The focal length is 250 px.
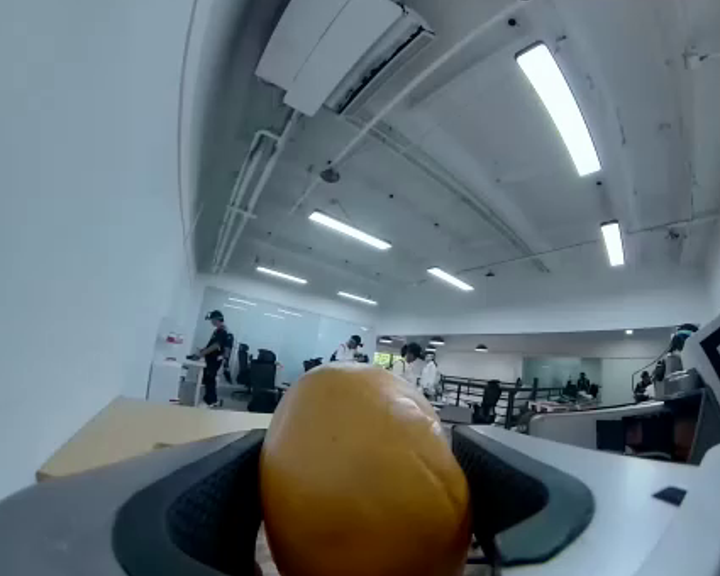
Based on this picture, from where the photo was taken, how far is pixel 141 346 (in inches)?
57.92

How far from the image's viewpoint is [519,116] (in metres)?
1.819

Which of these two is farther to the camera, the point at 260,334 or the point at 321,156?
the point at 260,334

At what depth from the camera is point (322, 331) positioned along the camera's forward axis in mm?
5778

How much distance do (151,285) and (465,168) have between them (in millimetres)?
3070

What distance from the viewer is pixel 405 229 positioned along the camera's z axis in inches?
166.90

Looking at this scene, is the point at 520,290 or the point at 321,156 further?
the point at 520,290

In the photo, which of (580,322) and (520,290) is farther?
(520,290)

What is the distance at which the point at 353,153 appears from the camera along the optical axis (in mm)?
2796

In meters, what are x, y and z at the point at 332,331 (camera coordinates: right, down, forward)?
(-0.629, 1.004, 5.840)

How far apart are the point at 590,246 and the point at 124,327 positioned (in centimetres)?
556.8

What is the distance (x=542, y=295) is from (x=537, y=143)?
3.205 metres

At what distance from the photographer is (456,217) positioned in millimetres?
3644

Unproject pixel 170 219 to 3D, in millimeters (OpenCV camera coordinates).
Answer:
(-1265, -478, 1458)

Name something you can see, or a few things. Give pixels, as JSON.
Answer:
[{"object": "orange fruit", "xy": [365, 505]}]

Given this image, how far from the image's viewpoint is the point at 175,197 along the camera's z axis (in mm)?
1410

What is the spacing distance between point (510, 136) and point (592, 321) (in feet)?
11.647

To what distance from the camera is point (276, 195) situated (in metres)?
3.809
